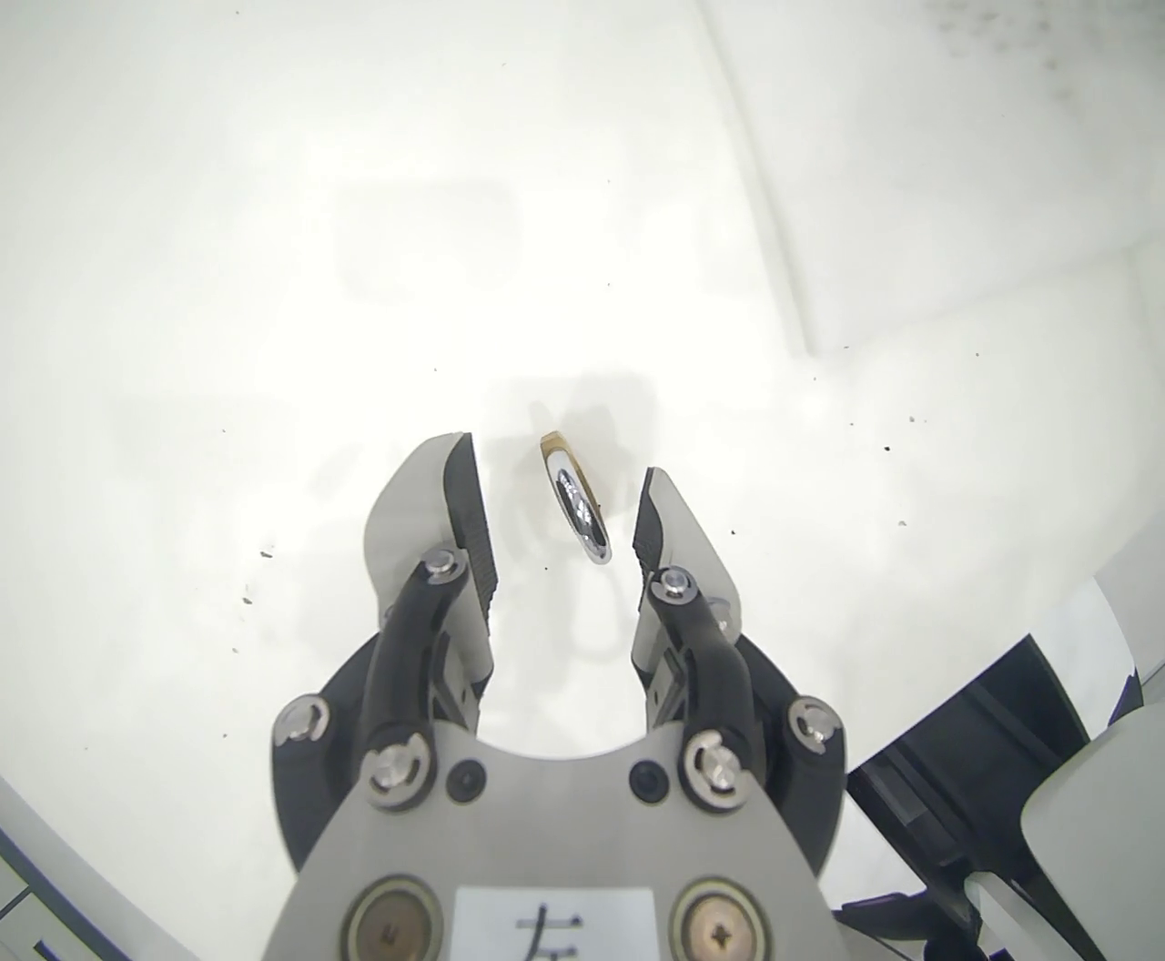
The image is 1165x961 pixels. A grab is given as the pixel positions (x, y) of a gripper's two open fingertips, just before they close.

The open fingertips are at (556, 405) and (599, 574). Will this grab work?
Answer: Yes

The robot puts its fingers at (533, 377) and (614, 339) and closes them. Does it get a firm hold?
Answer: No

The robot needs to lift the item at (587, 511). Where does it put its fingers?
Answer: [[537, 510], [614, 476]]

